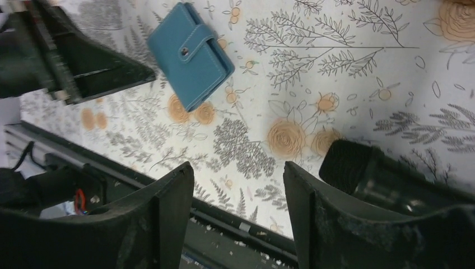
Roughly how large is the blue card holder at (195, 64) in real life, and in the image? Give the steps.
Real span ≈ 10.6 cm
Edges: (165, 16), (212, 92)
Apparent span = √((212 - 165)² + (92 - 16)²) = 89 px
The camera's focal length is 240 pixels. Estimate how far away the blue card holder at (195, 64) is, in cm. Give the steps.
Distance = focal length × real span / apparent span = 240 × 10.6 / 89 = 28.6 cm
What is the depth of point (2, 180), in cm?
36.2
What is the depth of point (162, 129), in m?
0.34
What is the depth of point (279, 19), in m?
0.24
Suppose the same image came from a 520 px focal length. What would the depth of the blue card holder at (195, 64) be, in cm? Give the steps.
Distance = focal length × real span / apparent span = 520 × 10.6 / 89 = 61.9 cm
